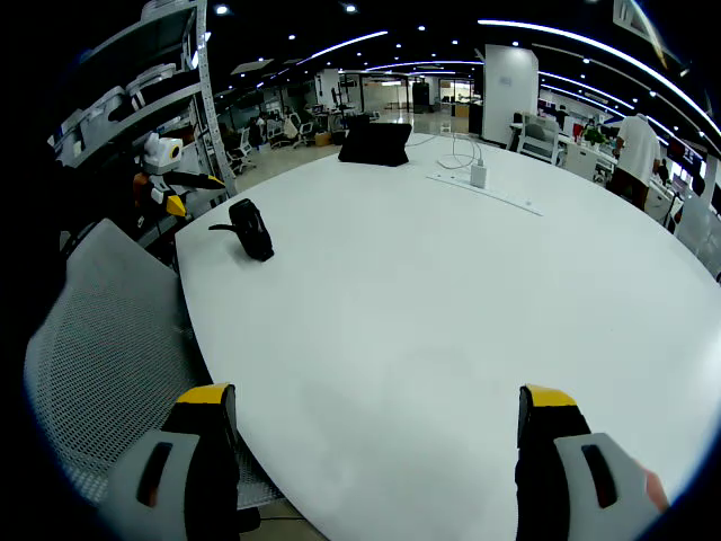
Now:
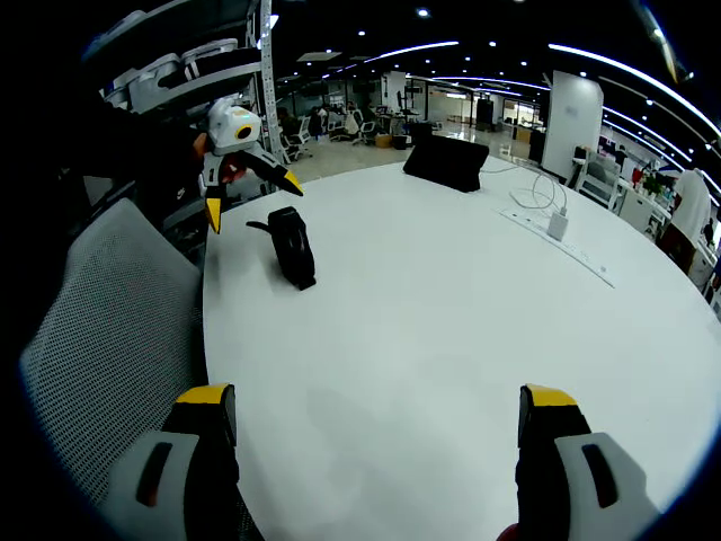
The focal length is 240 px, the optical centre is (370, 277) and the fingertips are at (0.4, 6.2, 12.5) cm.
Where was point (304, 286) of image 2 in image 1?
[265, 257]
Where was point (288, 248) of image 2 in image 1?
[248, 229]
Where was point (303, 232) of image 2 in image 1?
[259, 216]
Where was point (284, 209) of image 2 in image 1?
[240, 201]
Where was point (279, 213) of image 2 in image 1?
[237, 205]
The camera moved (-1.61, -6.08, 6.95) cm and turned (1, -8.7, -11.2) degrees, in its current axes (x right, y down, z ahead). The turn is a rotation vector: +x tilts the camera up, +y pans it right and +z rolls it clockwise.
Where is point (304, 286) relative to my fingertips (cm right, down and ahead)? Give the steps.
In image 1: (265, 257)
Lens distortion: too large to triangulate
Depth ≈ 30.2 cm
Right of the camera ≈ -8.5 cm
Down from the camera ≈ 1.2 cm
Offset = (right, down, depth) - fingertips = (-8.5, 1.2, 30.2) - (0.4, 6.2, 12.5) = (-8.9, -5.0, 17.7) cm
If I closed now, would that point be between the fingertips? no
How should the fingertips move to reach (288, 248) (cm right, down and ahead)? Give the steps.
In image 1: (248, 229)
Lens distortion: too large to triangulate
Depth ≈ 28.6 cm
Right of the camera ≈ -10.1 cm
Down from the camera ≈ -3.6 cm
Offset = (right, down, depth) - fingertips = (-10.1, -3.6, 28.6) - (0.4, 6.2, 12.5) = (-10.5, -9.8, 16.1) cm
If I closed now, would that point be between the fingertips? no
